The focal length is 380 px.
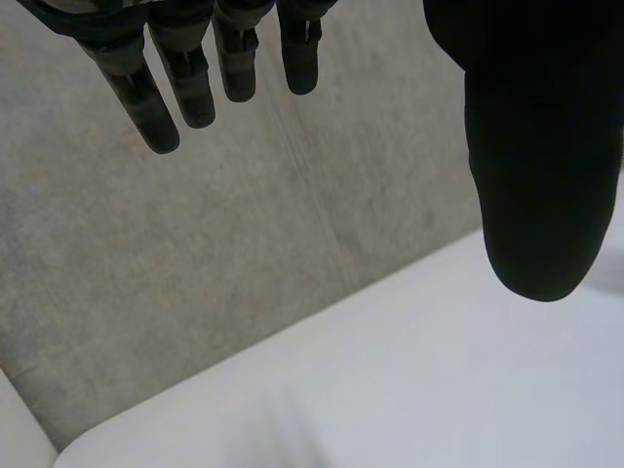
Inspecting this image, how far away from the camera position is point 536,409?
36.1 centimetres

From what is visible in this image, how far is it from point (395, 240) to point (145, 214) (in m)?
0.46

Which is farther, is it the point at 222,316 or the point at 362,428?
the point at 222,316

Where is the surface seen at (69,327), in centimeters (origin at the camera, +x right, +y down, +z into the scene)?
(-38.9, 14.4, 60.7)

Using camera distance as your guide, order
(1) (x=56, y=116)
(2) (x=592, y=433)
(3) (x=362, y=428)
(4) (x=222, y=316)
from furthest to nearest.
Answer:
(4) (x=222, y=316) > (1) (x=56, y=116) > (3) (x=362, y=428) > (2) (x=592, y=433)

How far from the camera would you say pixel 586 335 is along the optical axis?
1.384 feet

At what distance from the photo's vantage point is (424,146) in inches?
29.79

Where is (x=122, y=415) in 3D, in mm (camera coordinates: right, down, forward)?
(-315, 296, 628)

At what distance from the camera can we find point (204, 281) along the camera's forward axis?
0.66 m

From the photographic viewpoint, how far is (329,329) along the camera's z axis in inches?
25.99

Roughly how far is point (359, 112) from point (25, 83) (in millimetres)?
524

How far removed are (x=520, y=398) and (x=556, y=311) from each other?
153mm

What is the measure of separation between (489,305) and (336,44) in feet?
1.66

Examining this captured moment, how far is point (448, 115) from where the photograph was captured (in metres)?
0.76

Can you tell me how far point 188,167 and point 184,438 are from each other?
1.324 ft

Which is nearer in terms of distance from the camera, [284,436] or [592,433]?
[592,433]

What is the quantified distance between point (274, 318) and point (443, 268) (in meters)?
0.33

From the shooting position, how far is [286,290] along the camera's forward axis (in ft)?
2.33

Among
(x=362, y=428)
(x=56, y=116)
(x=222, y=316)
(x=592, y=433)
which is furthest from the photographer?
(x=222, y=316)

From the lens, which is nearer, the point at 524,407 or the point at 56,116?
the point at 524,407

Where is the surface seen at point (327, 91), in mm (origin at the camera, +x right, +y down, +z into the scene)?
(25, -261, 683)

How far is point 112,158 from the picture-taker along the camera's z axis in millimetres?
594

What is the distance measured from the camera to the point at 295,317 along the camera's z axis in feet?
2.36
